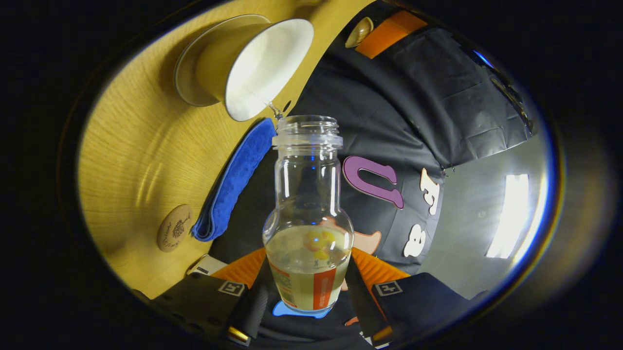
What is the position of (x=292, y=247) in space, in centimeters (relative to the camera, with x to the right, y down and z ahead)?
(-1.2, 4.7, 8.6)

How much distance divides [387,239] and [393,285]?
72.4 centimetres

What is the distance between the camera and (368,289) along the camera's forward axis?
2.66 inches

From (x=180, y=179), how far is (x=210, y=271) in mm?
297

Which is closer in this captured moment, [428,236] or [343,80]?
[343,80]

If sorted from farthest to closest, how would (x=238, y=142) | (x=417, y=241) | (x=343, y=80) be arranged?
(x=417, y=241) > (x=343, y=80) > (x=238, y=142)

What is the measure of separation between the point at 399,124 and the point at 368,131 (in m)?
0.213

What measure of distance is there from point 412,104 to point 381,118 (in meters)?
0.211

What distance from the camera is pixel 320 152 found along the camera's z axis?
85 mm

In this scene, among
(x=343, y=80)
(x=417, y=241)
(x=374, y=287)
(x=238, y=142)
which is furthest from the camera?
(x=417, y=241)

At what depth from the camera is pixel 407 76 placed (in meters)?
0.469

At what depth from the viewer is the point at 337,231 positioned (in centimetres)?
9.1

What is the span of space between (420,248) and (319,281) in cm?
106.4

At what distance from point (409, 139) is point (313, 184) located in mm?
956

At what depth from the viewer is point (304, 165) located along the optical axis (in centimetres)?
8.6

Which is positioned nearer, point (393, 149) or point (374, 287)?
point (374, 287)

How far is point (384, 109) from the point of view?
690mm

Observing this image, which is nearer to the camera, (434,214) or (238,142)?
(238,142)

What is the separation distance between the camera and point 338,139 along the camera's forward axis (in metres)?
0.088

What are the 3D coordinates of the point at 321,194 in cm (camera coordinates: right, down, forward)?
(0.5, 1.0, 9.1)

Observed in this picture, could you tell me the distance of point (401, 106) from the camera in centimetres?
65.3

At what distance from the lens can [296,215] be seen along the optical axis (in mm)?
91

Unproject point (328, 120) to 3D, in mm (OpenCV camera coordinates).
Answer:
(9, -38, 81)
